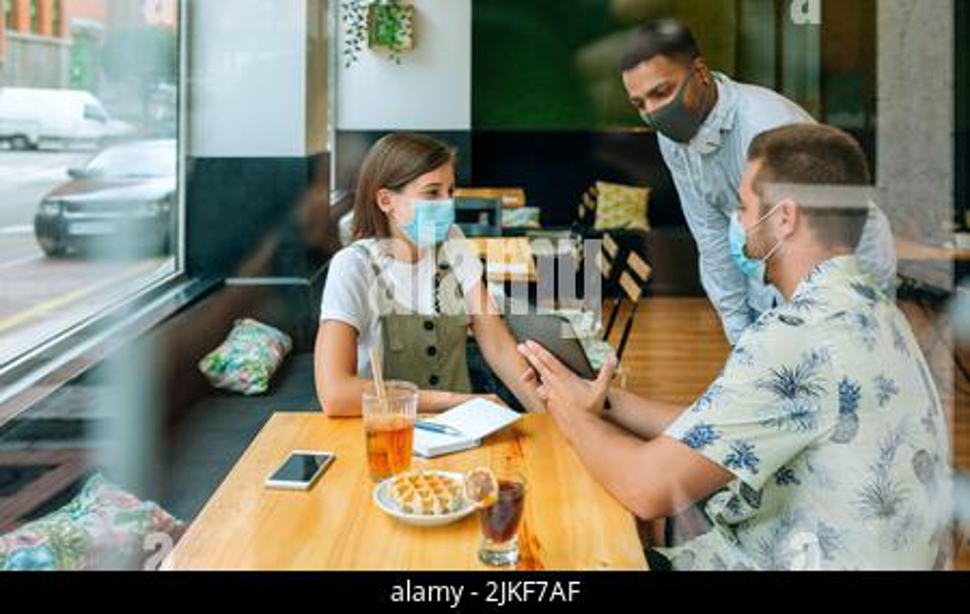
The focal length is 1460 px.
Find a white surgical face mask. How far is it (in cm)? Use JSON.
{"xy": [742, 248], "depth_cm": 236.1}
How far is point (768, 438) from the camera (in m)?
2.205
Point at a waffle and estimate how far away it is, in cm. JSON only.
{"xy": [427, 494], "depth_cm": 230.9}
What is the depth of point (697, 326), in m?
2.863
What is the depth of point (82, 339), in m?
2.792
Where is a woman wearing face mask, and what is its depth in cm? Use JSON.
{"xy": [410, 289], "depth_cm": 304.6}
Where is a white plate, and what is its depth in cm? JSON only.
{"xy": [412, 518], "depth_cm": 223.0}
